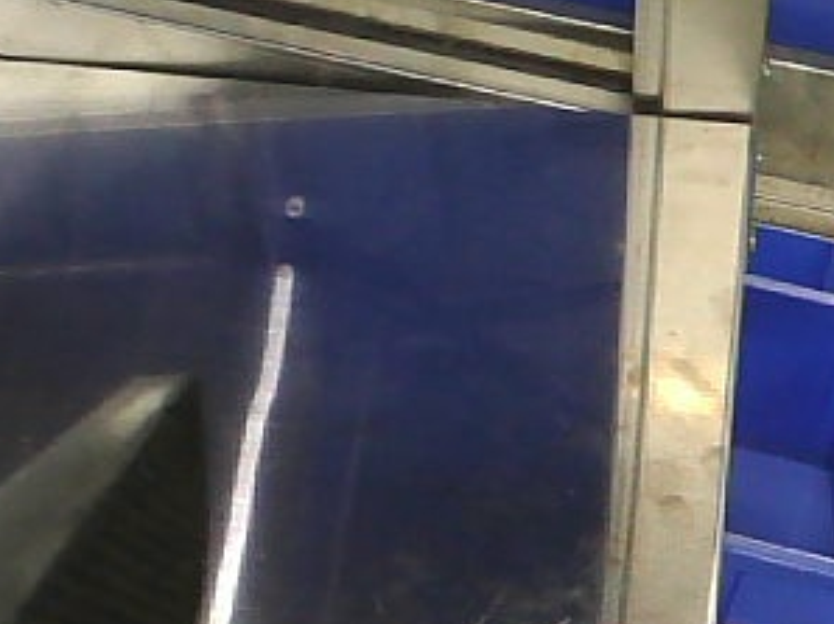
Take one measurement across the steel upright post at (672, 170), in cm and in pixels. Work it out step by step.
Actual size ≈ 5.9 cm
Edge pixels: (627, 167), (752, 176)
Size in pixels = √((752 - 627)² + (176 - 167)²) = 125 px
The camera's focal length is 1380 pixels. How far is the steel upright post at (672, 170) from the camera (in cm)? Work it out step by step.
Distance = focal length × actual size / size in pixels = 1380 × 5.9 / 125 = 65.1 cm
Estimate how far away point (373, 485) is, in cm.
45.3
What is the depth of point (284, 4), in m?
0.763
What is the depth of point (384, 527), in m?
0.436
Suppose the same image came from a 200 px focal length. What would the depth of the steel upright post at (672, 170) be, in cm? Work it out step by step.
Distance = focal length × actual size / size in pixels = 200 × 5.9 / 125 = 9.4 cm
